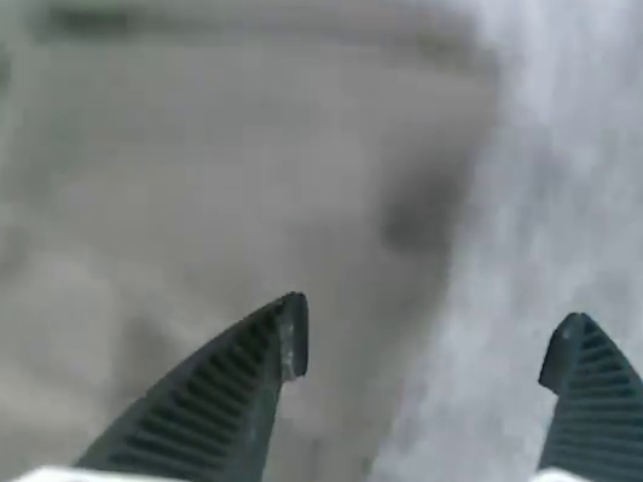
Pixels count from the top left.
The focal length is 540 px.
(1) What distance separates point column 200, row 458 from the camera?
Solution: 0.09 m
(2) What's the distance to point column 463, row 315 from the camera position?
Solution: 0.17 m
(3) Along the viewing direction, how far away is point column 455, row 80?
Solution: 0.14 m
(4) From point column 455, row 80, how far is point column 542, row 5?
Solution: 0.03 m
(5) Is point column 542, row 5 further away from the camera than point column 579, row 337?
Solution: yes
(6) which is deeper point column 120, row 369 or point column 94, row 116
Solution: point column 120, row 369
